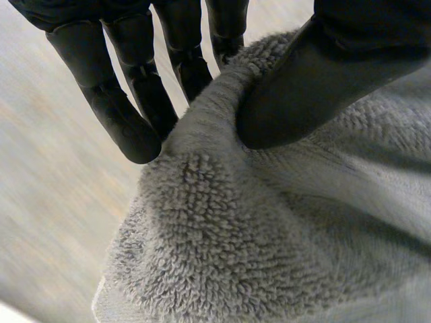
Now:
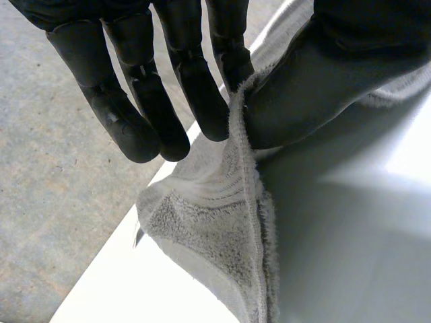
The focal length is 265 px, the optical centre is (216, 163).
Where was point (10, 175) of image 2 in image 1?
[77, 194]
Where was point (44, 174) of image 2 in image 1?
[106, 195]
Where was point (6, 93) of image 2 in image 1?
[84, 119]
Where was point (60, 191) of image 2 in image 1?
[117, 212]
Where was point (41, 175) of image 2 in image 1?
[103, 196]
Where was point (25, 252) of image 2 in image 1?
[80, 265]
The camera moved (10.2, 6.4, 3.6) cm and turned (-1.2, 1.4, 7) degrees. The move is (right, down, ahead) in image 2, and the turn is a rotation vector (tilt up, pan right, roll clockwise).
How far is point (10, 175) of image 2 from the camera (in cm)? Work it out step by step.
In image 1: (77, 194)
Lens distortion: small
Without the rotation = (77, 194) rotated by (1.2, -1.4, -7) degrees = (74, 206)
Parallax in x = 74 - 10 = 64 px
Pixels from centre = 74 - 216 = -142 px
Depth = (focal length * move right - pixels from centre * move ahead) / parallax = (265 * 10.2 - (-142) * 3.6) / 64 = (2703 - (-511.2)) / 64 = 3214.2 / 64 = 50.2 cm
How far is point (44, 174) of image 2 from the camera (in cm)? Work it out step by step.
In image 1: (106, 195)
Lens distortion: small
Without the rotation = (106, 195) rotated by (1.2, -1.4, -7) degrees = (103, 203)
Parallax in x = 103 - 44 = 59 px
Pixels from centre = 103 - 216 = -113 px
Depth = (focal length * move right - pixels from centre * move ahead) / parallax = (265 * 10.2 - (-113) * 3.6) / 59 = (2703 - (-406.8)) / 59 = 3109.8 / 59 = 52.7 cm
